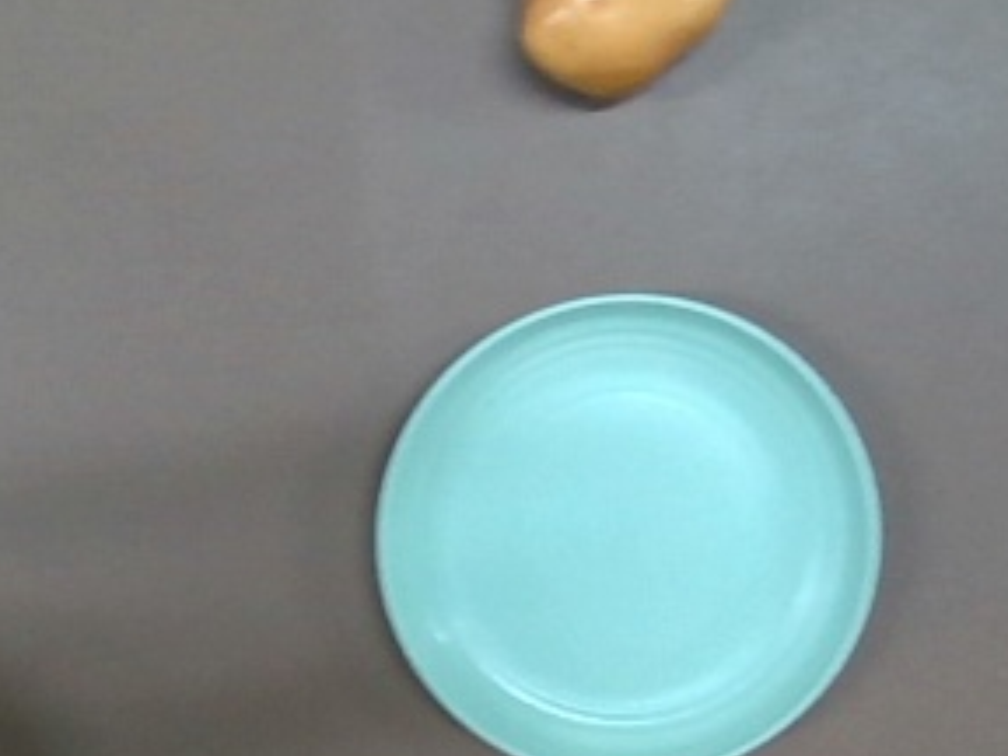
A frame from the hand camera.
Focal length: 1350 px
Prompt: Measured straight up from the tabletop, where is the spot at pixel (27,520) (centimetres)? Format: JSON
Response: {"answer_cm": 0.0}

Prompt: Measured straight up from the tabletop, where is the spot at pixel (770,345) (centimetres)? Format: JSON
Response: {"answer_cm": 2.4}

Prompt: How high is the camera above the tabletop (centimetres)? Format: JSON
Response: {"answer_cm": 55.5}

